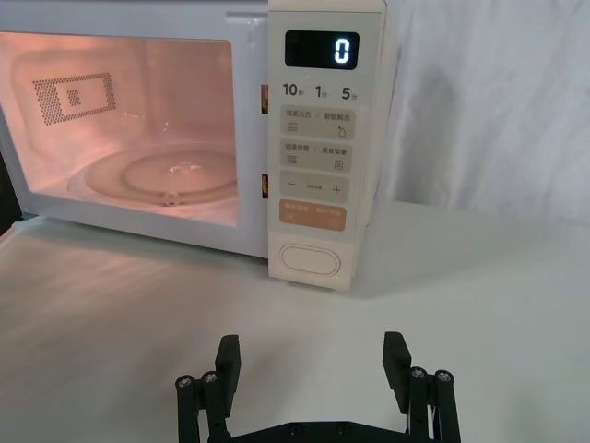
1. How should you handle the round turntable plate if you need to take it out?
Lift it gently and keep it level
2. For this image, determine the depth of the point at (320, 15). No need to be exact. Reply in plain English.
The point at (320, 15) sits about 245 mm away.
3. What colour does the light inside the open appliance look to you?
Pinkish orange
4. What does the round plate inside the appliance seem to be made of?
Glass
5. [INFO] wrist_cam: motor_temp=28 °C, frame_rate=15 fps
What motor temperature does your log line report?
28 °C
